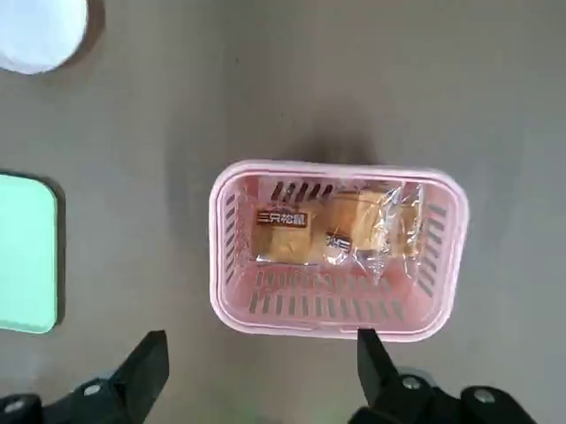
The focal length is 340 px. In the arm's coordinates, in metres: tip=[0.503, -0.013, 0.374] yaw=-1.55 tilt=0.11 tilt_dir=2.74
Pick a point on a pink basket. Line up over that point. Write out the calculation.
Pink basket: at (258, 298)
Going straight down, the gripper lands at: (287, 209)
Gap right in the picture ≈ -0.040 m
Gap up in the picture ≈ -0.119 m
Picture right, in the arm's axes = (cos(yaw), sin(yaw)) = (cos(-1.55), sin(-1.55)) = (0.021, -1.000)
Picture up, in the arm's axes = (-sin(yaw), cos(yaw)) = (1.000, 0.021)
Move = gap right × picture right + gap up × picture up = -0.040 × (0.021, -1.000) + (-0.119) × (1.000, 0.021) = (-0.120, 0.038) m
Goal = tip + move = (0.503, -0.013) + (-0.120, 0.038) = (0.383, 0.025) m
Length of the move = √((-0.120)² + 0.038²) = 0.126 m
Lined up before the move (within 0.02 m)? 0.126 ≥ 0.02, so no
